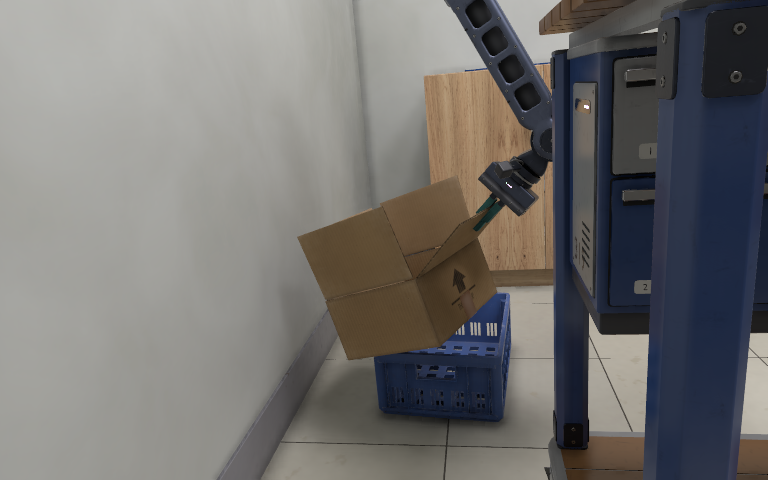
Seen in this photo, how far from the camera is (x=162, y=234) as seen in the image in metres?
0.848

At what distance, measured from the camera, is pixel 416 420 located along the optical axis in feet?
4.281

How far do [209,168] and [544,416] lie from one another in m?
0.920

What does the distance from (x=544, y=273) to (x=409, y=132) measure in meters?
0.832

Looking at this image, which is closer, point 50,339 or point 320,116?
point 50,339

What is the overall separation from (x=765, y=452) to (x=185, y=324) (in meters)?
0.949

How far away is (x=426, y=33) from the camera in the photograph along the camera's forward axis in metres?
2.254

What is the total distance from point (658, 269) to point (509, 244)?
1.678 m

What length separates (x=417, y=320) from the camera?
3.553 ft

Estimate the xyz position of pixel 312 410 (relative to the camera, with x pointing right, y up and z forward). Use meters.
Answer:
(-0.181, -0.431, 1.386)

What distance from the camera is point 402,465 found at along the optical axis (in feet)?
3.784

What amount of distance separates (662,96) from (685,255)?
9.4 cm

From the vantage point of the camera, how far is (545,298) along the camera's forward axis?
195.1 centimetres

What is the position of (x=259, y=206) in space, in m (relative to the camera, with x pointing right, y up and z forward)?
(-0.278, 0.075, 1.224)

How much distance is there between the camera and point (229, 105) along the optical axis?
1097mm

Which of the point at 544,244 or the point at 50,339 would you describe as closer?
the point at 50,339

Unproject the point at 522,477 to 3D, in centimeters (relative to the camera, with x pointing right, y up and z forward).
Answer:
(27.5, -47.1, 108.7)

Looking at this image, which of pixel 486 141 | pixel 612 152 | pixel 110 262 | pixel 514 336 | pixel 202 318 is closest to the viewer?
pixel 612 152

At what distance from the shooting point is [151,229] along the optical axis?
0.820 m

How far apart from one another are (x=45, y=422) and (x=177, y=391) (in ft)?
0.881

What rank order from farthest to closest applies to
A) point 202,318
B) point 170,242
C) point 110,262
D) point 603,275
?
point 202,318 > point 170,242 > point 110,262 > point 603,275

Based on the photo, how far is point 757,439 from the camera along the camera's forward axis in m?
0.897

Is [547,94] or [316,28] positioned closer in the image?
[547,94]
